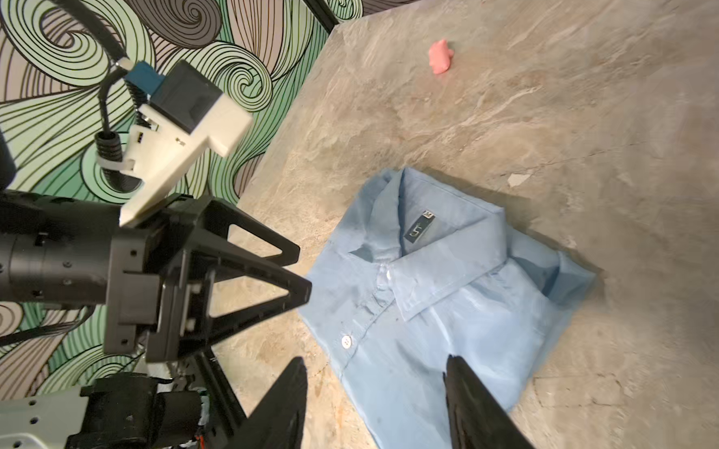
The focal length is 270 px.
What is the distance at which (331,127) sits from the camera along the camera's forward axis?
0.528 m

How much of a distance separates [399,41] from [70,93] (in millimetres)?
579

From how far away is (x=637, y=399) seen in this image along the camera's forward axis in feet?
0.589

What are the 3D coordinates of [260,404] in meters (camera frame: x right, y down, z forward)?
(-0.024, 0.042, 0.071)

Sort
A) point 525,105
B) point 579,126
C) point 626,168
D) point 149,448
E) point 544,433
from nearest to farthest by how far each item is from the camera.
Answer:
point 544,433, point 626,168, point 579,126, point 525,105, point 149,448

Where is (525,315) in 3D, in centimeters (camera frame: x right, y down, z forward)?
(13.1, 6.6, 20.9)

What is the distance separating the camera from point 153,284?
14.5 centimetres

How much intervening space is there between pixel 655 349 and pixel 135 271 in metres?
0.324

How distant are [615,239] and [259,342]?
45.2cm

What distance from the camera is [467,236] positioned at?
24.9cm

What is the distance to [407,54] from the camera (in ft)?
1.530

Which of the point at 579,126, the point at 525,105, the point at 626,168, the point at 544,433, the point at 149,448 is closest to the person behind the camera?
the point at 544,433

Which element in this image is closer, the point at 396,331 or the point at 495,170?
the point at 396,331

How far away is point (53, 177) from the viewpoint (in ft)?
1.646

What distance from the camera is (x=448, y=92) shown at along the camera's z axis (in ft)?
1.245

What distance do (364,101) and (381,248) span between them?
29.8 centimetres

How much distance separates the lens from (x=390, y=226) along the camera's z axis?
31.9cm

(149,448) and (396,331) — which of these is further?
(149,448)

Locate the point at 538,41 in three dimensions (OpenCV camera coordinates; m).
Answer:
(0.222, -0.213, 0.319)

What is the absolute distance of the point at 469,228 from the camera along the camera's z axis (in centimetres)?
25.1

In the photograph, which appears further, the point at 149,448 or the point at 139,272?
the point at 149,448

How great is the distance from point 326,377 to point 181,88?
12.23 inches

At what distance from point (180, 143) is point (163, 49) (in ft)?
1.809
